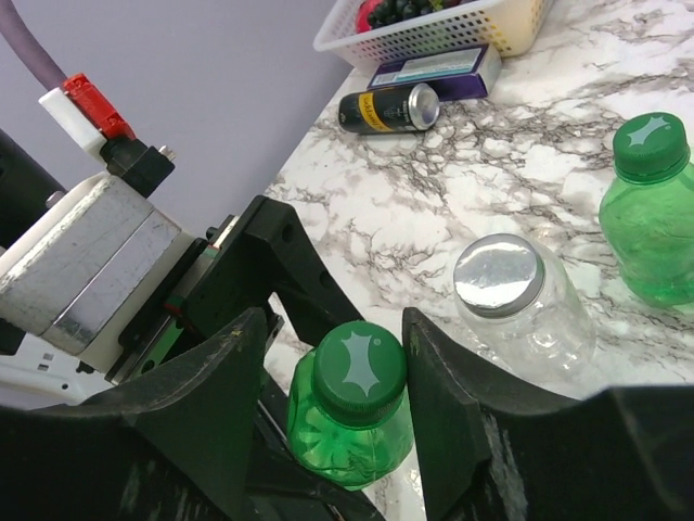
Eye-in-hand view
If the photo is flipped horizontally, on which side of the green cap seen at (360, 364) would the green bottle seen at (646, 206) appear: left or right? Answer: Left
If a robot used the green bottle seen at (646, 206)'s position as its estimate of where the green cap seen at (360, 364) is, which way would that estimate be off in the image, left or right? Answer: Right
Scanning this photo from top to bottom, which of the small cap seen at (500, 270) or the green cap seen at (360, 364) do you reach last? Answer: The green cap
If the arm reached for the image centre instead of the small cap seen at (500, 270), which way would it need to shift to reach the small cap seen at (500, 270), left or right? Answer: Right
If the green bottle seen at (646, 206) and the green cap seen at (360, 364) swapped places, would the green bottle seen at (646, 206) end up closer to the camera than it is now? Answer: Yes
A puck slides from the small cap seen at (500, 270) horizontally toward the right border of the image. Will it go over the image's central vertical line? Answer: No
